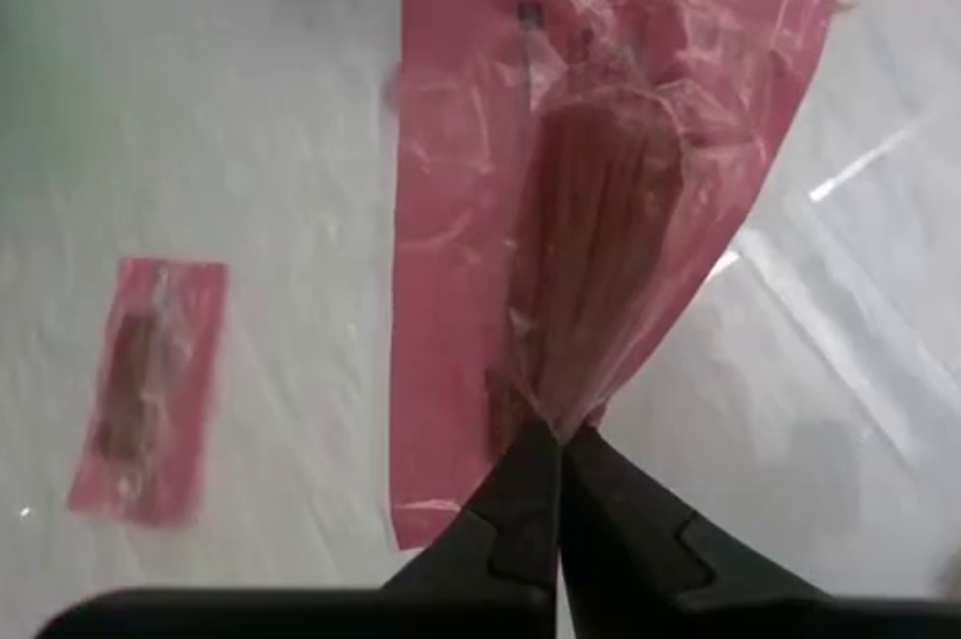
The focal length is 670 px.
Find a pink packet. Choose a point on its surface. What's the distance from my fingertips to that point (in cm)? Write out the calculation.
Where the fingertips would meet: pixel (566, 447), depth ≈ 10.9 cm
Pink packet: pixel (140, 465), depth ≈ 28.2 cm
Ahead = object depth - fingertip depth = 28.2 - 10.9 = 17.3 cm
Right of the fingertips ≈ -16.5 cm
Down from the fingertips ≈ 3.8 cm
Total distance = √(ahead² + right² + down²) = √(17.3² + (-16.5)² + 3.8²) = 24.2 cm
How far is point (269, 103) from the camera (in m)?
0.284
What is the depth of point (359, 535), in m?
0.253
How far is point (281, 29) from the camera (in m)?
0.286
